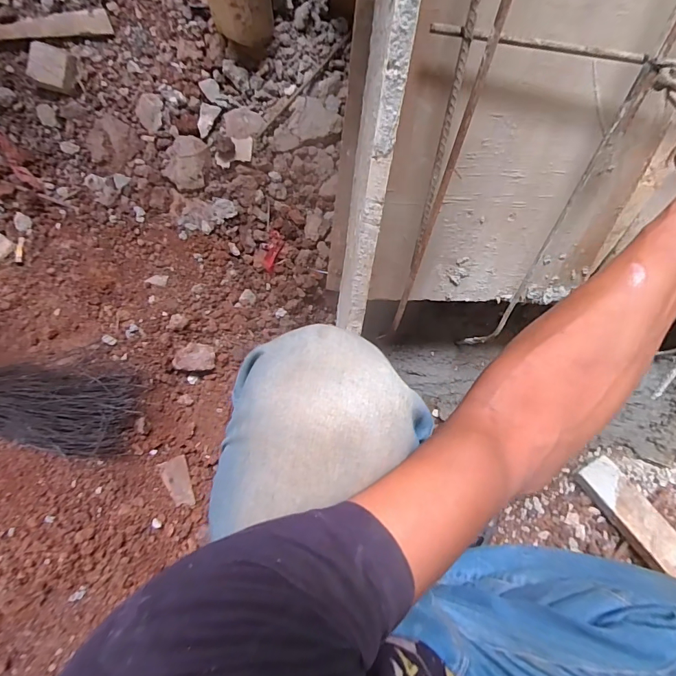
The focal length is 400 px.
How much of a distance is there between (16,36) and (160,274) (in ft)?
1.274

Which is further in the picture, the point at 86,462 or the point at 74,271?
the point at 74,271

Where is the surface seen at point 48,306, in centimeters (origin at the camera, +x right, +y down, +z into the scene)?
(-40.8, -4.4, 55.8)

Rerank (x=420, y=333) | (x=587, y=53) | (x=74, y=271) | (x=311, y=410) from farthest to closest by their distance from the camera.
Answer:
(x=420, y=333)
(x=74, y=271)
(x=587, y=53)
(x=311, y=410)

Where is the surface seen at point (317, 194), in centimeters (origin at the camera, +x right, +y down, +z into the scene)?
(-3.4, -23.3, 64.4)

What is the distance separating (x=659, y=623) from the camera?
0.338 m

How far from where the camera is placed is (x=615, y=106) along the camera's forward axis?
437 millimetres

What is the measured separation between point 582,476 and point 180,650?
78.5 cm

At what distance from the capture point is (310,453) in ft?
0.766

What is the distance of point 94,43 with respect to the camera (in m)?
0.585

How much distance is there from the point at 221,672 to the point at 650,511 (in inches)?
32.62

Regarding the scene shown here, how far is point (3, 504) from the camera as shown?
19.61 inches

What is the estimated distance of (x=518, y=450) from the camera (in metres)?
0.283

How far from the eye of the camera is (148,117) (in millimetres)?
598

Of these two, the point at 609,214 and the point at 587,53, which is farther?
the point at 609,214

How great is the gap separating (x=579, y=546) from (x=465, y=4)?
840 mm

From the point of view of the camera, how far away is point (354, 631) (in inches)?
7.61

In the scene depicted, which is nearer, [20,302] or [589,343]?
[589,343]

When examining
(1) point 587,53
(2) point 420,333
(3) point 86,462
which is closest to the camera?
(1) point 587,53

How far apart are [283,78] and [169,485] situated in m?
0.641

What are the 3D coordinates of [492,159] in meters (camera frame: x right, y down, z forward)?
(0.183, -0.212, 0.471)

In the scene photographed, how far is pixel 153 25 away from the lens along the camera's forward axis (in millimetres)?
593

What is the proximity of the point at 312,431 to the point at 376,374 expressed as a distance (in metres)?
0.053
